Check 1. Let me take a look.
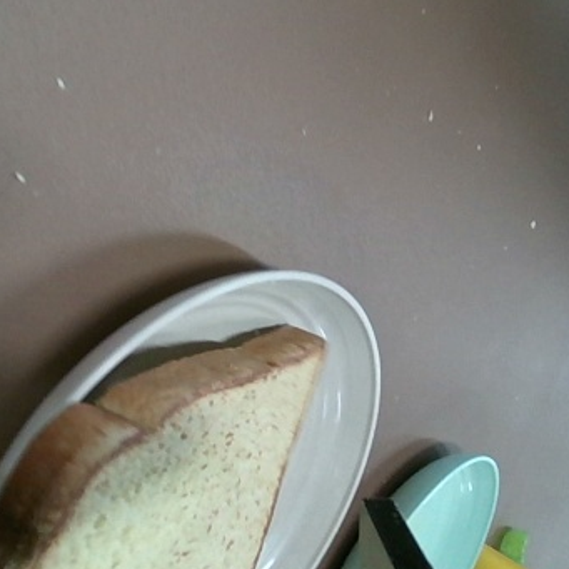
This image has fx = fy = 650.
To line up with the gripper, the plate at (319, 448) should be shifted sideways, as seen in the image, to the left.
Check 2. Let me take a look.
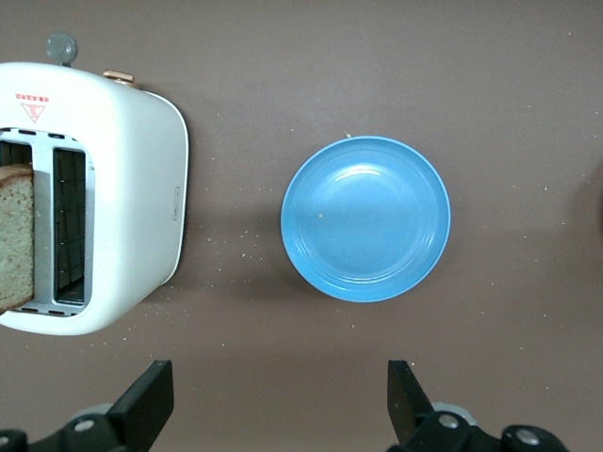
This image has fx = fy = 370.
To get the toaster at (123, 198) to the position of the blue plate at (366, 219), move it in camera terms 22 centimeters right, 1 centimeter down and 16 centimeters forward.
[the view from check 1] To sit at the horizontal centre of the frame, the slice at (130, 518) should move right.
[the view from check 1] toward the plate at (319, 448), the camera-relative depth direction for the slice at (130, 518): farther
